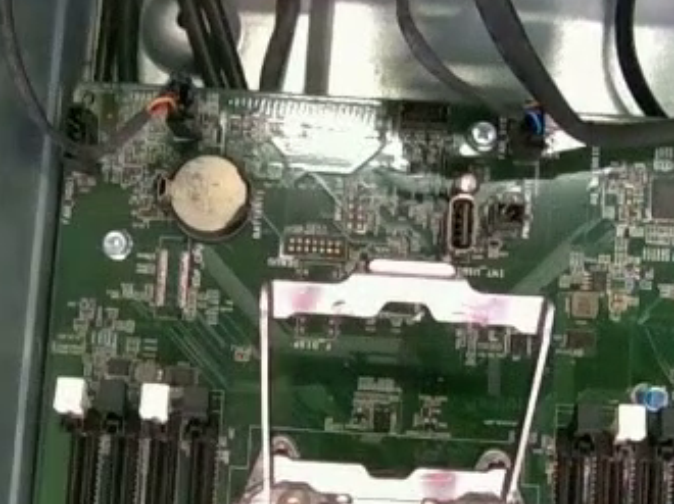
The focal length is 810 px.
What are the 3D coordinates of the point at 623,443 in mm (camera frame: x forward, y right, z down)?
(193, 70, 47)

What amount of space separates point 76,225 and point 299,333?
0.065 m

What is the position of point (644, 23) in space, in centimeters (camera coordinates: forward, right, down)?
(24.0, 8.9, -6.6)

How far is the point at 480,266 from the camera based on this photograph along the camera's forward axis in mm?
214

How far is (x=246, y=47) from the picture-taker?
243 millimetres

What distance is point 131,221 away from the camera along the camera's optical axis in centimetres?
21.7

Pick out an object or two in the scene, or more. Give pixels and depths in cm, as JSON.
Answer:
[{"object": "cpu cover", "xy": [409, 290], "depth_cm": 16.6}]

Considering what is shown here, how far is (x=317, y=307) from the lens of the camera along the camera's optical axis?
0.169 m

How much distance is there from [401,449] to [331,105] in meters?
0.093

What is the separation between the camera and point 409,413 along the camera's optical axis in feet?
0.680

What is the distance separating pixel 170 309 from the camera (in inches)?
8.37

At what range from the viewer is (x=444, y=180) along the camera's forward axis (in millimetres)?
218

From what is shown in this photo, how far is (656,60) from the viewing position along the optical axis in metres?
0.238

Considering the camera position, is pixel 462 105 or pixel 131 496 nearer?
pixel 131 496

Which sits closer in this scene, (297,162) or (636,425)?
(636,425)

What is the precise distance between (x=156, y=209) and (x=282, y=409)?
62mm

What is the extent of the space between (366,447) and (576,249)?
76mm
